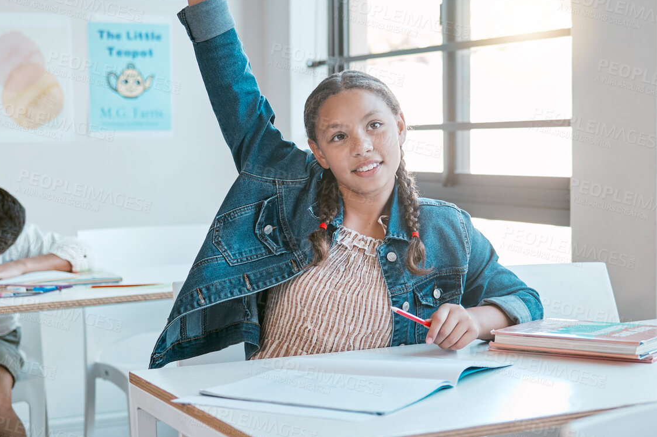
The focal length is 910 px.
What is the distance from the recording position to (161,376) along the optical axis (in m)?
1.43

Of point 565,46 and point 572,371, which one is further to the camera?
point 565,46

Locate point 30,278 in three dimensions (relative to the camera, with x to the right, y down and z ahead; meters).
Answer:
(-0.88, 0.18, 2.66)

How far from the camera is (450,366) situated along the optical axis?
4.44 ft

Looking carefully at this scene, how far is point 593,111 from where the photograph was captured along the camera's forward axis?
2.32 metres

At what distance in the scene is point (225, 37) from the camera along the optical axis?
175cm

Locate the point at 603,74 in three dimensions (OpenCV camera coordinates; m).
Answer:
(0.69, -0.36, 2.28)

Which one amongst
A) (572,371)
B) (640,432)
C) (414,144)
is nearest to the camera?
(640,432)

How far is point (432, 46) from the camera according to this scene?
3.11 meters

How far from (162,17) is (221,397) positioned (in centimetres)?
265

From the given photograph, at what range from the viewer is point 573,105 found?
2381mm

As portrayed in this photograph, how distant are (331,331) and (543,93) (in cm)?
139

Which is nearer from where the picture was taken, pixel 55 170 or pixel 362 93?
pixel 362 93

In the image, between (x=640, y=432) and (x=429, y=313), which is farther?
(x=429, y=313)

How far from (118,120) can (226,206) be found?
2005 millimetres

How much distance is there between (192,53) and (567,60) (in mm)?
1660

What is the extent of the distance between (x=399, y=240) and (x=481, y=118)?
55.7 inches

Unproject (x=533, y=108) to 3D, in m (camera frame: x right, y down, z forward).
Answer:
(0.63, -0.34, 2.78)

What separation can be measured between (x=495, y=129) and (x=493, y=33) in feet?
1.03

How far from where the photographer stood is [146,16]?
359cm

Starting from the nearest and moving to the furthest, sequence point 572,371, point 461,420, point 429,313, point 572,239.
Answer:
point 461,420
point 572,371
point 429,313
point 572,239

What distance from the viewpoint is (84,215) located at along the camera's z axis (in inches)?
140

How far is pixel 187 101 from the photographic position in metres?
3.72
